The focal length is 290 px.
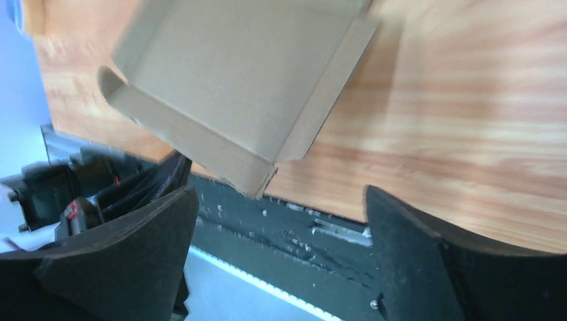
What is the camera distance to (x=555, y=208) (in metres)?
0.183

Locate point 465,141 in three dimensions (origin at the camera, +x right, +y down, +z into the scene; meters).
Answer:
(0.131, -0.012, 0.202)

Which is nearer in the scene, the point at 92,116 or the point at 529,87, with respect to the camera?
the point at 529,87

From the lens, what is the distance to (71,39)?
490 mm

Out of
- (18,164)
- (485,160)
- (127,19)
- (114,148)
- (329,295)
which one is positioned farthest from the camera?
(18,164)

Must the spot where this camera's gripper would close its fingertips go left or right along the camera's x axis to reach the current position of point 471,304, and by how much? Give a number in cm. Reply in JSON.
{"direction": "right", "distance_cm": 4.9}

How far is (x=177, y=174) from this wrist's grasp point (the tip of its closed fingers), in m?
0.108

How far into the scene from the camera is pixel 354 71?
232 mm

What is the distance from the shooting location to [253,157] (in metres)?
0.217

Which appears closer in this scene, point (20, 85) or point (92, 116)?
point (92, 116)

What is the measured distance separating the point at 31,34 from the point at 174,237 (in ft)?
2.101

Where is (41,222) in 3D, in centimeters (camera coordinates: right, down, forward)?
(-33.2, 8.8, 39.4)

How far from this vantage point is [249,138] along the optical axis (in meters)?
0.224

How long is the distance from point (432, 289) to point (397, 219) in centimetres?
2.8

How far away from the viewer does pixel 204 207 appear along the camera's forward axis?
0.391 meters

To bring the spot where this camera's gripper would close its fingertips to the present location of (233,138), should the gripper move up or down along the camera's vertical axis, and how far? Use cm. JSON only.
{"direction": "up", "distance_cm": 3.4}

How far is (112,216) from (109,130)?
13.39 inches

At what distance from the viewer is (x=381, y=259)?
120mm

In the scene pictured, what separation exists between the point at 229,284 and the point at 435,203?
0.299 meters

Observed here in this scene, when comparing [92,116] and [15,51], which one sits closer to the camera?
[92,116]

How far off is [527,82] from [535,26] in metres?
0.032

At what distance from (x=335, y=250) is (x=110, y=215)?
20.3 centimetres

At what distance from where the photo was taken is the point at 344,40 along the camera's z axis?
0.228 meters

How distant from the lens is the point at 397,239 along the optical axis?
0.103 m

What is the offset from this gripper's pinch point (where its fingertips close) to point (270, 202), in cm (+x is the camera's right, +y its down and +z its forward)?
(-0.5, 3.1, 17.3)

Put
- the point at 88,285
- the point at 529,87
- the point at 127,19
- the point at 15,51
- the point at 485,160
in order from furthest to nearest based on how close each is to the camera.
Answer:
the point at 15,51 > the point at 127,19 > the point at 485,160 > the point at 529,87 > the point at 88,285

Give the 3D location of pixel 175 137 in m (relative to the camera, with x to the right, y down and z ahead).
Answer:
(-0.087, -0.018, 0.237)
